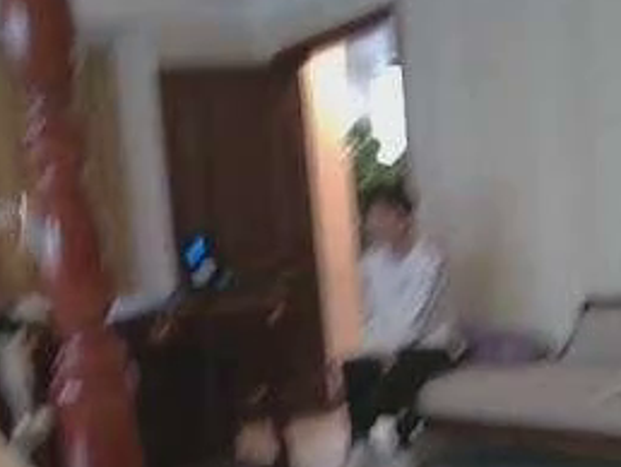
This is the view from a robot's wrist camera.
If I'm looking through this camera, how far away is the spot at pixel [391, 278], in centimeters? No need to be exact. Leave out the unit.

405

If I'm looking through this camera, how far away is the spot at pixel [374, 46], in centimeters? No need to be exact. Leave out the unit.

503

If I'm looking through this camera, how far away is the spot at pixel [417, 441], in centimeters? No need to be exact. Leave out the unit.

408

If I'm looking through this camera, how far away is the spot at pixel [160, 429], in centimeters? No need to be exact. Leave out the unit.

373

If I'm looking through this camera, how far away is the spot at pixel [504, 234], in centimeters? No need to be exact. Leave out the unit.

442

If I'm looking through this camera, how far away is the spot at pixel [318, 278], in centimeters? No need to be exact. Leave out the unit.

551

